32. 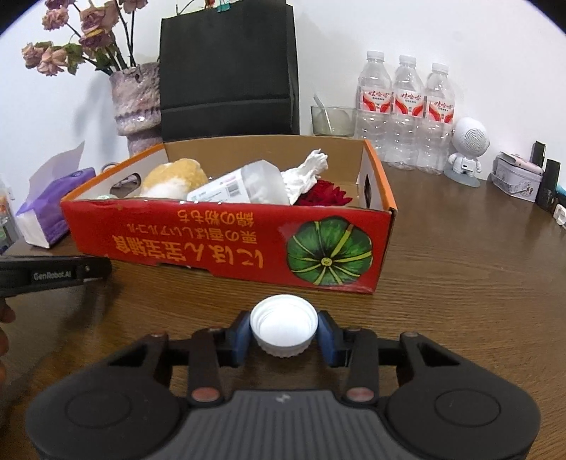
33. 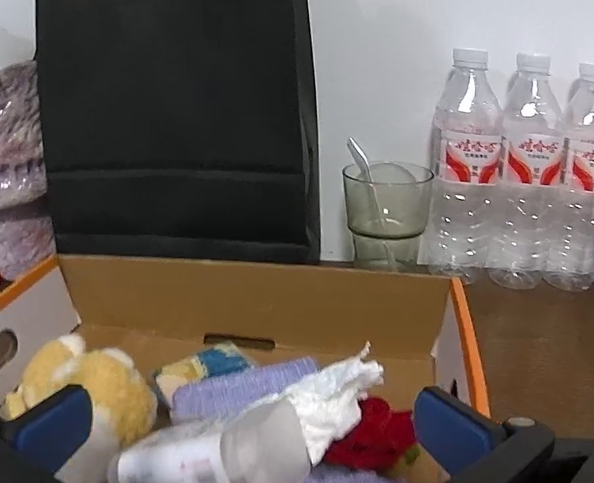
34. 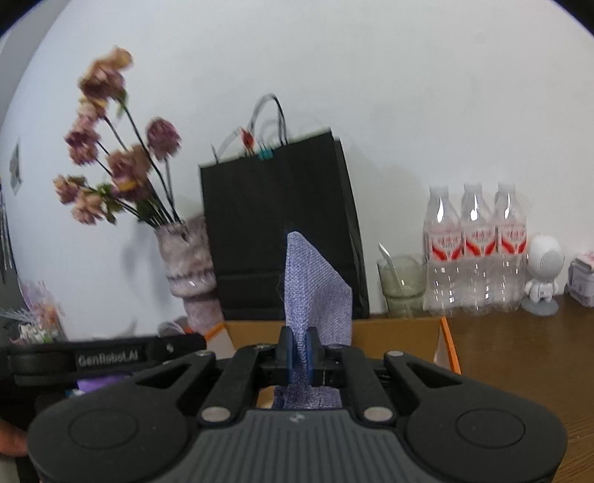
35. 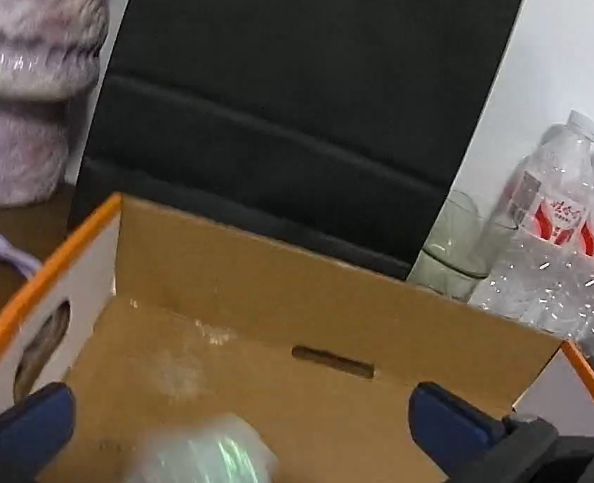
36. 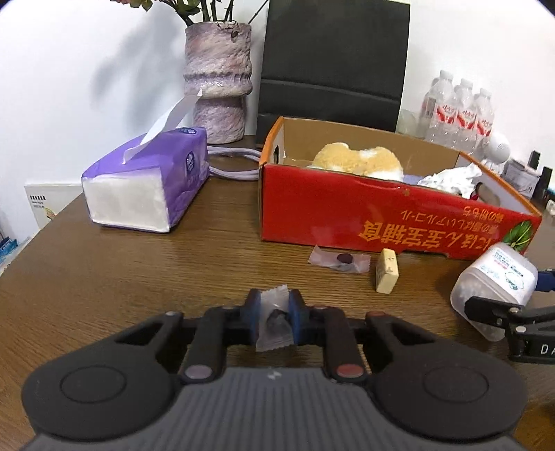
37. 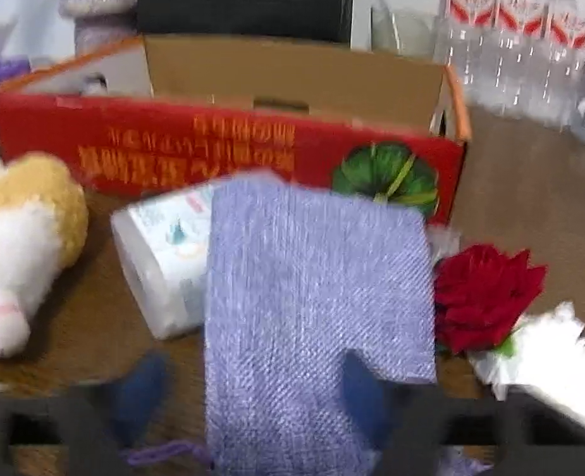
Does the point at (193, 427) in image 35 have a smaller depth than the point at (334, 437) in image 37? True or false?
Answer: false
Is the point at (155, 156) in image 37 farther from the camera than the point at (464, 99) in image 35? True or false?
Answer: false
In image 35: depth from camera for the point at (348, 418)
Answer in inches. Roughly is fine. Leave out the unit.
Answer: 12
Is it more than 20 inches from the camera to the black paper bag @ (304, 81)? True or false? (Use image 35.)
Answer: false
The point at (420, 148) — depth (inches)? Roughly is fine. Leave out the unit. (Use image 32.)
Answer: 17
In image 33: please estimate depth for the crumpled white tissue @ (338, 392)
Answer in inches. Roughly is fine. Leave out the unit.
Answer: 10
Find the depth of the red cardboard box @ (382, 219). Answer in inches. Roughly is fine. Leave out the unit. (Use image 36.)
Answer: 8
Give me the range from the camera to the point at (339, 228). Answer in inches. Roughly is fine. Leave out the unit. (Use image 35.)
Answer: 15
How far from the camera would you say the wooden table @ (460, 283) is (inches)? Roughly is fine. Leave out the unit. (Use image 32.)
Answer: 8
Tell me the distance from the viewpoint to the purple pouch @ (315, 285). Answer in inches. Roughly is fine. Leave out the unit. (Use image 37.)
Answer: 6
